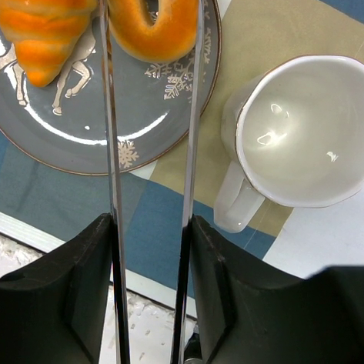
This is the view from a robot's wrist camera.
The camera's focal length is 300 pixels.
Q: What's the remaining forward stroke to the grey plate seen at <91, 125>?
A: Around 5.3 inches forward.
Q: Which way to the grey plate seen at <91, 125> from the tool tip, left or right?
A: Left, that's it.
